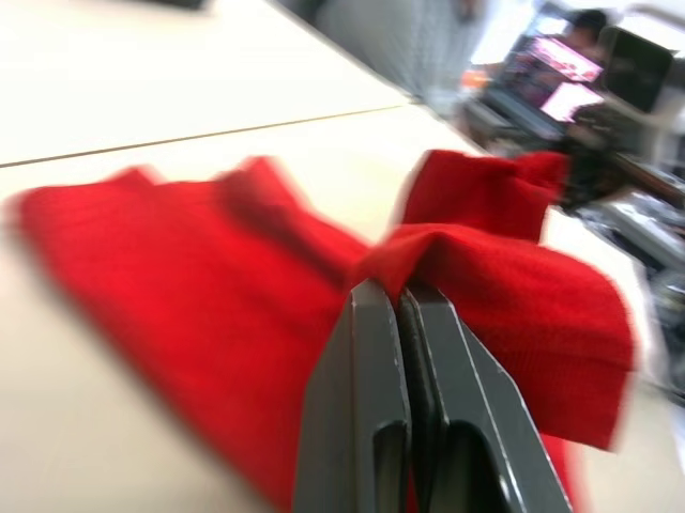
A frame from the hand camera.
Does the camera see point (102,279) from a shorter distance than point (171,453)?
no
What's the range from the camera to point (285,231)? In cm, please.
20.6
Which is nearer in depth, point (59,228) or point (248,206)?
point (59,228)
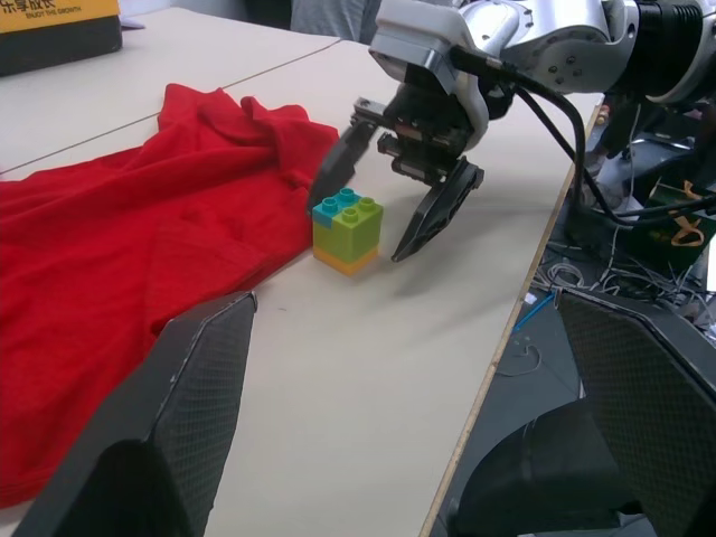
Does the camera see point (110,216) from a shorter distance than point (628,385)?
no
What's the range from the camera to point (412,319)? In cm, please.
24.5
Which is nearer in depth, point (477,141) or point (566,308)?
point (566,308)
